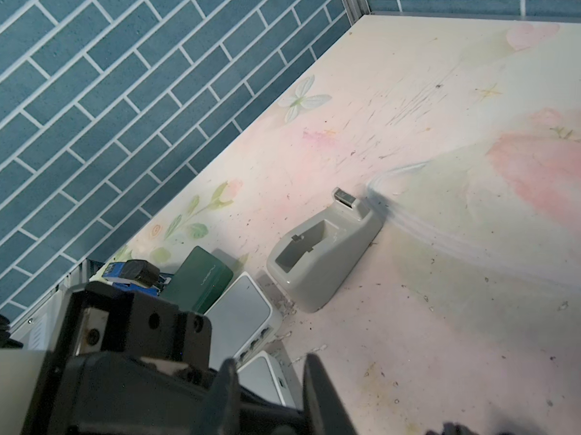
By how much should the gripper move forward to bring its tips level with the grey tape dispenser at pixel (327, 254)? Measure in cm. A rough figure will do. Something like 19cm.
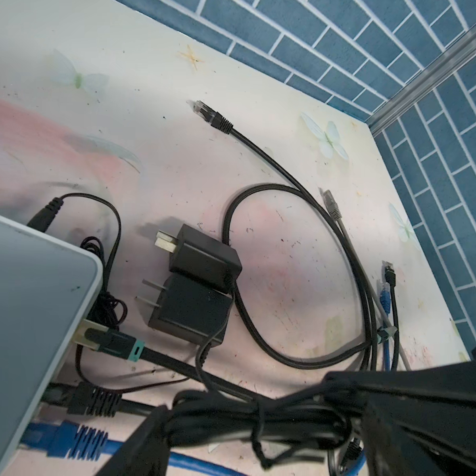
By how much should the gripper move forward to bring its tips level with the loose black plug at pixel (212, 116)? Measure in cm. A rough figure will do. Something like 27cm.
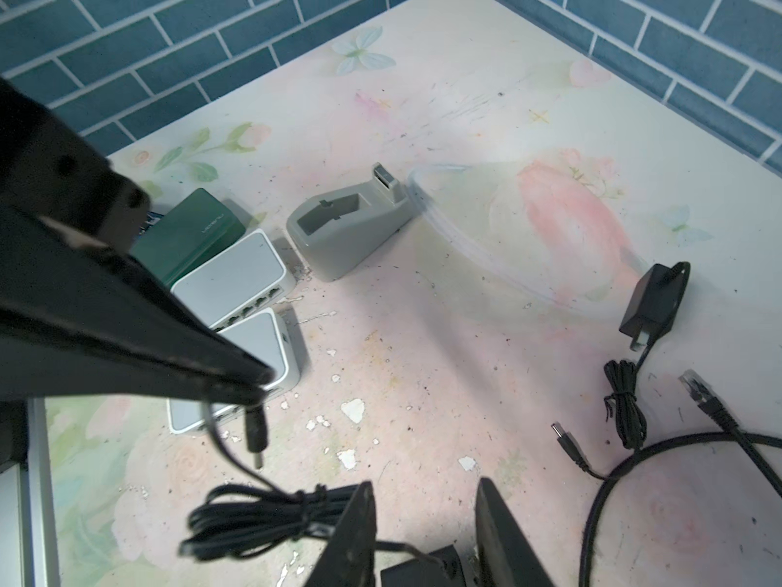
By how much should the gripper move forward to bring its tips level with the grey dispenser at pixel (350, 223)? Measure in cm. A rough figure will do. Something like 24cm.
